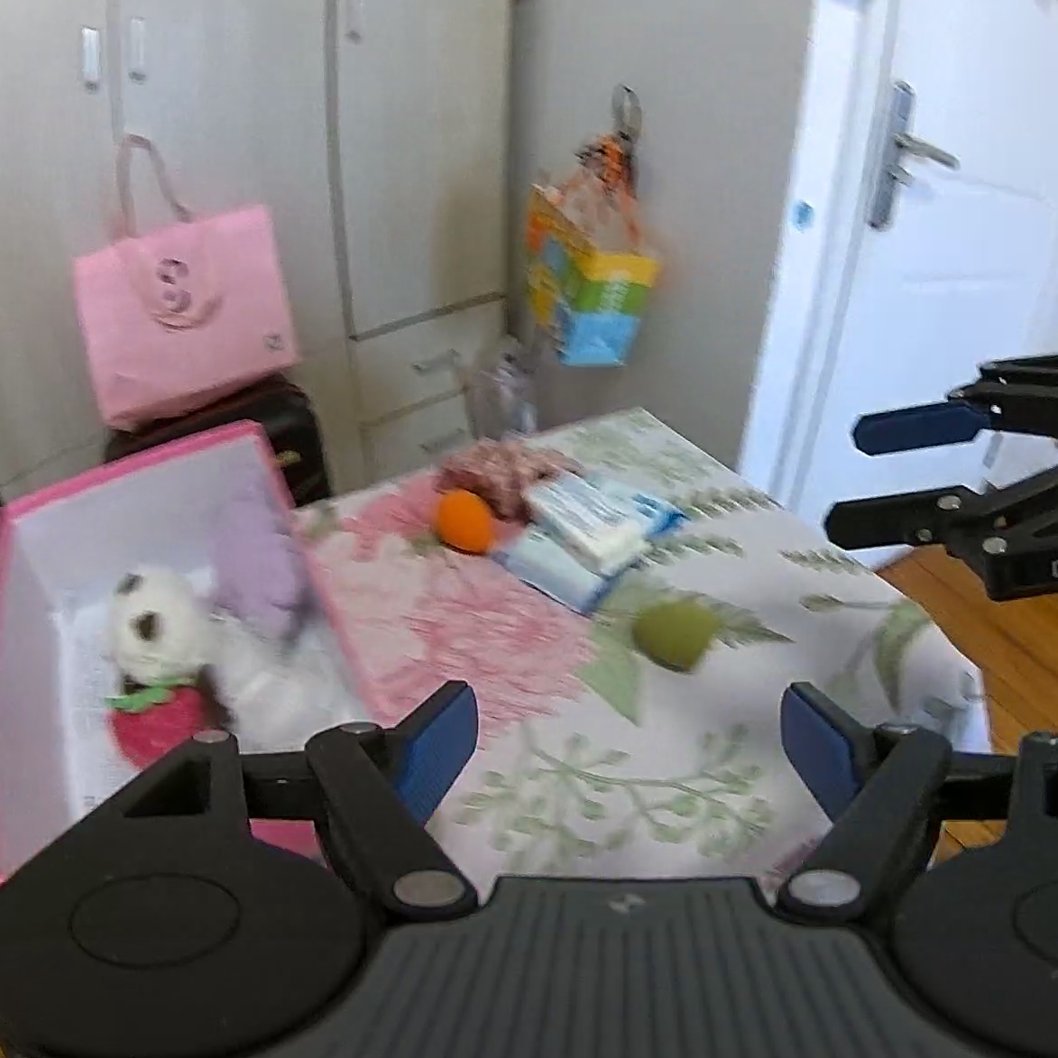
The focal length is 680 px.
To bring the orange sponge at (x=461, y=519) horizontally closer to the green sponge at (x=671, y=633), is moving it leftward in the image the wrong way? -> yes
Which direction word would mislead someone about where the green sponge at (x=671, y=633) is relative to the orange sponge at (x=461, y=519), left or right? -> left
